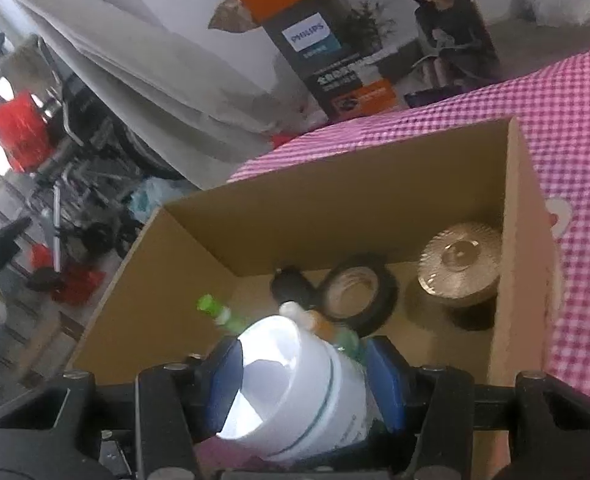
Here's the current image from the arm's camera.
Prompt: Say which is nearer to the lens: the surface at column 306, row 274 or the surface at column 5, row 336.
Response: Looks like the surface at column 306, row 274.

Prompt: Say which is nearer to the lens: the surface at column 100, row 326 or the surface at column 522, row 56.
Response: Looks like the surface at column 100, row 326.

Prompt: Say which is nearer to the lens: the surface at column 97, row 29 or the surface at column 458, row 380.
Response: Looks like the surface at column 458, row 380.

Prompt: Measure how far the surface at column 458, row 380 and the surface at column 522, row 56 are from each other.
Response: That's roughly 132.7 centimetres.

